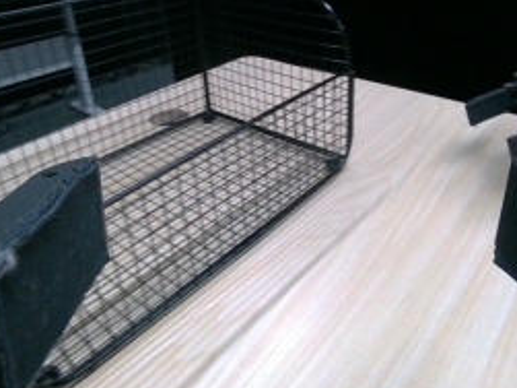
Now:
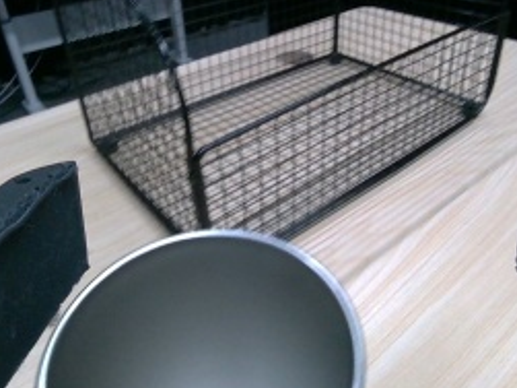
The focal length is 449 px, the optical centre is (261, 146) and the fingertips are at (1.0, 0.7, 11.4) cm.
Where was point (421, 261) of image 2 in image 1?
[269, 348]
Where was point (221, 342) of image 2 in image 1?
out of view
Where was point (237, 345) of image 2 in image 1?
out of view
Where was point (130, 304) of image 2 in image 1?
out of view
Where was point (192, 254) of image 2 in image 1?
out of view
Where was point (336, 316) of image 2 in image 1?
out of view
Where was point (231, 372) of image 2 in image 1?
out of view
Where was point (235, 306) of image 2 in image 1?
out of view
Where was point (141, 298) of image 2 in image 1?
out of view
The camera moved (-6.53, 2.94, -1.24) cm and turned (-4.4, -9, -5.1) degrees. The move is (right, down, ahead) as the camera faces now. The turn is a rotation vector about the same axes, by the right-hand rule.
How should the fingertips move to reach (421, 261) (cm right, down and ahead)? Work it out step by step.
Match in image 1: (269, 348)
Lens distortion: small
Without the rotation = (269, 348) rotated by (4.4, 9, 5.1) degrees = (323, 313)
Parallax in x = 323 − 421 = -98 px
Pixels from centre = 323 − 261 = 62 px
Depth = (focal length × move right − pixels from centre × move ahead) / parallax = (449 × (-6.53) − 62 × (-1.24)) / (-98) = (-2931.97 − (-76.88)) / (-98) = -2855.09 / (-98) = 29.1 cm
Right of the camera = (x − centre x) × depth / focal length = (421 − 261) × 29.1 / 449 = 10.4 cm
Down from the camera = (y − centre y) × depth / focal length = (261 − 146) × 29.1 / 449 = 7.5 cm
From the fingertips = (right, down, depth) − fingertips = (10.4, 7.5, 29.1) − (1.0, 0.7, 11.4) = (9.4, 6.8, 17.7) cm
Would the fingertips close on that exact spot? no
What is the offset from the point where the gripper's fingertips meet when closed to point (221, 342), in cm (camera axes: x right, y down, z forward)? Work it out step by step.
Match in image 1: out of view, so can't triangulate
Depth by eye ≈ 16.3 cm
Right of the camera = (x − centre x) × depth / focal length = (221 − 261) × 16.3 / 449 = -1.5 cm
Down from the camera = (y − centre y) × depth / focal length = (342 − 146) × 16.3 / 449 = 7.1 cm
From the fingertips = (right, down, depth) − fingertips = (-1.5, 7.1, 16.3) − (1.0, 0.7, 11.4) = (-2.5, 6.4, 4.9) cm
Would the fingertips close on that exact spot? no
